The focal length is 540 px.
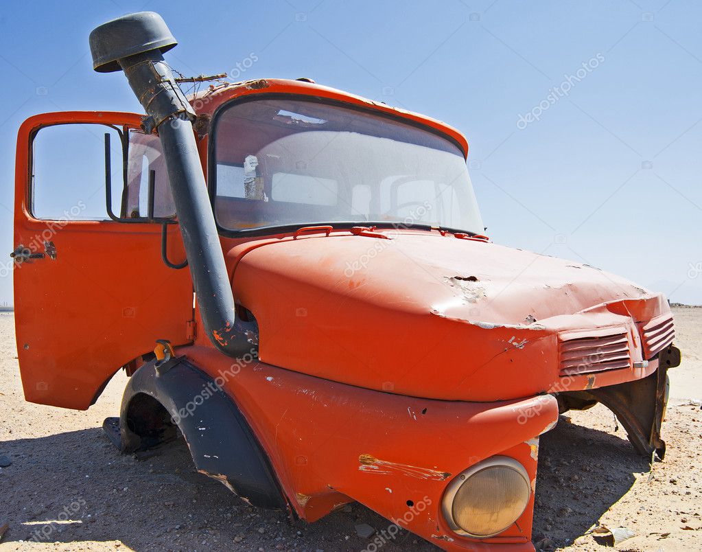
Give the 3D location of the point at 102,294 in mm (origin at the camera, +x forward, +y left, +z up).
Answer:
(3271, 1507, -110)

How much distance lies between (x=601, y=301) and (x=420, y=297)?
103cm

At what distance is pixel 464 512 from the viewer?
199cm

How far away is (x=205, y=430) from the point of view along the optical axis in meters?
2.48

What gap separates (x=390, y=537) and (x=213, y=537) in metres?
0.82

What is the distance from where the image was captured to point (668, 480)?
3361 mm

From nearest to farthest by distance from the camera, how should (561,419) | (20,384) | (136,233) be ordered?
(136,233), (561,419), (20,384)

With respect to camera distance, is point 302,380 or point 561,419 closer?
point 302,380

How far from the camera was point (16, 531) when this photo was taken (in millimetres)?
2631

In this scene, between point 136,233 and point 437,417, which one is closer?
point 437,417

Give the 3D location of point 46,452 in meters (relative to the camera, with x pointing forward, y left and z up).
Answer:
(3.83, 2.17, -1.26)

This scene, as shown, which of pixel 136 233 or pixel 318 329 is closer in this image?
pixel 318 329

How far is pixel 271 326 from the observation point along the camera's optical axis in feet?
8.06

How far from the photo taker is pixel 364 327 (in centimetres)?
214

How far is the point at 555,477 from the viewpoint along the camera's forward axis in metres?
3.40

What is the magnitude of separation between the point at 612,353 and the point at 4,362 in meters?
7.41

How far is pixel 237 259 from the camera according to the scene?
2.70 metres

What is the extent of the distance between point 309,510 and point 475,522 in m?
0.71

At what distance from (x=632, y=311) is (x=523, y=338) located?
0.96 meters

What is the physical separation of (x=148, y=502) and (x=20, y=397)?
123 inches

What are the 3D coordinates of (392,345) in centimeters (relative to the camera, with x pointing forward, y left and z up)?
(208, -16, -27)

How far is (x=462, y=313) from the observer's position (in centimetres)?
202

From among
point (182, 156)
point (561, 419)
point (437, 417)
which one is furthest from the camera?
point (561, 419)
